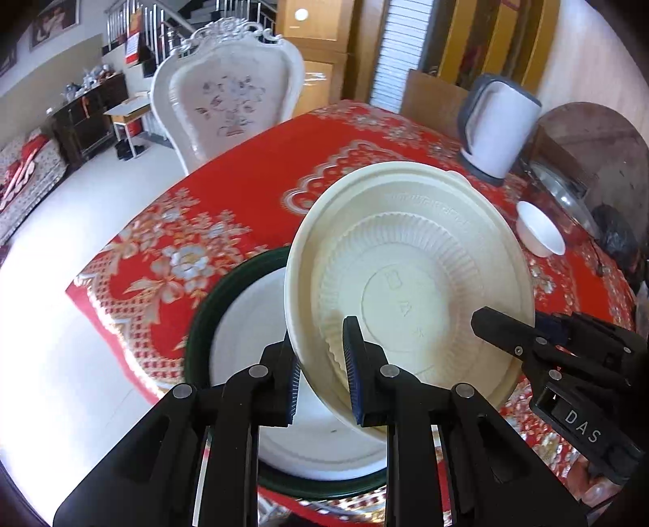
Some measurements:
Estimate the distance from the camera to point [345, 140]. (Unit: centimeters) Tell me briefly. It's 46.7 cm away.
Locate a green-rimmed plate and estimate the distance from the camera (centimeters). [243, 345], 14.9 cm
